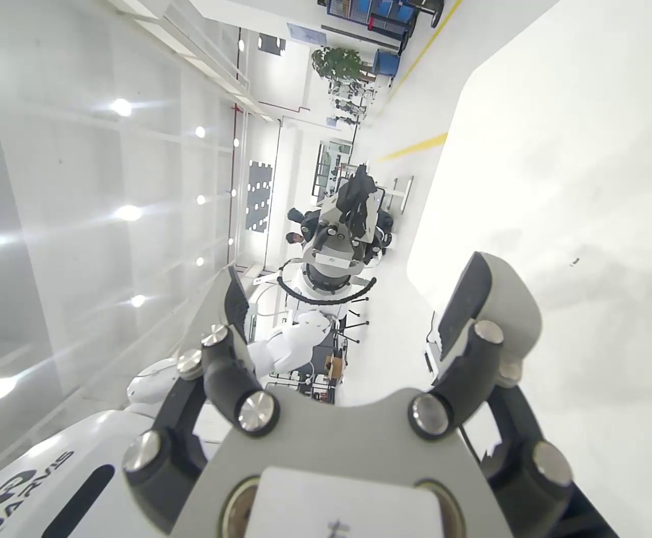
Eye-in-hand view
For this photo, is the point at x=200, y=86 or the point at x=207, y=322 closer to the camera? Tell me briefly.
the point at x=207, y=322
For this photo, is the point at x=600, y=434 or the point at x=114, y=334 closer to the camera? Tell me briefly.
the point at x=600, y=434
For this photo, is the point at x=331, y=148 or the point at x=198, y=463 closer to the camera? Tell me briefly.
the point at x=198, y=463
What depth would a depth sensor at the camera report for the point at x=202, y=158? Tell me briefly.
585 centimetres.
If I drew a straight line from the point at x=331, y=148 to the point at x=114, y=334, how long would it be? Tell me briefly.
About 686 centimetres, straight-line.
